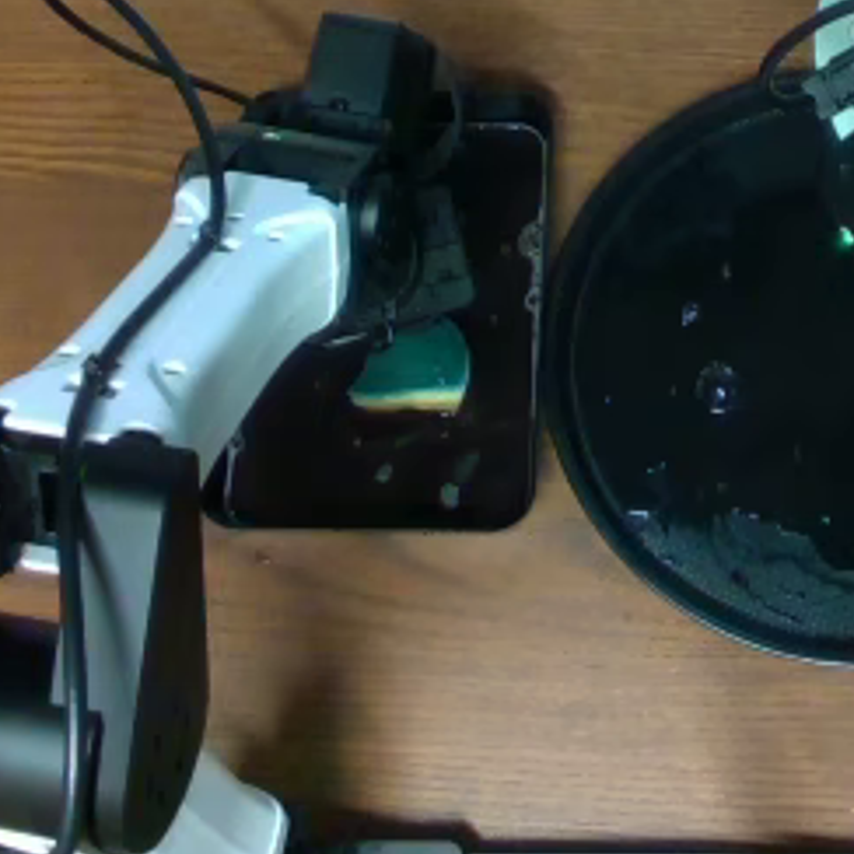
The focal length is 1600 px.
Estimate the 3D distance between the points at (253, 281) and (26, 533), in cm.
11.9
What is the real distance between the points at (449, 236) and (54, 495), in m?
0.36
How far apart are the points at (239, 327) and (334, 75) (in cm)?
19.5
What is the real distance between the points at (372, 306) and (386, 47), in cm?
13.4
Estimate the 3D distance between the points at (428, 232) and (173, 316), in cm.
29.9
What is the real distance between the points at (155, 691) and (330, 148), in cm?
25.9
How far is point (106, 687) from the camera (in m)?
0.45
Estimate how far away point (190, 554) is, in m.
0.47
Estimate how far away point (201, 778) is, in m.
0.60
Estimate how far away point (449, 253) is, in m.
0.82
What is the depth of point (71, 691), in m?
0.45
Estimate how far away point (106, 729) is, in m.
0.45
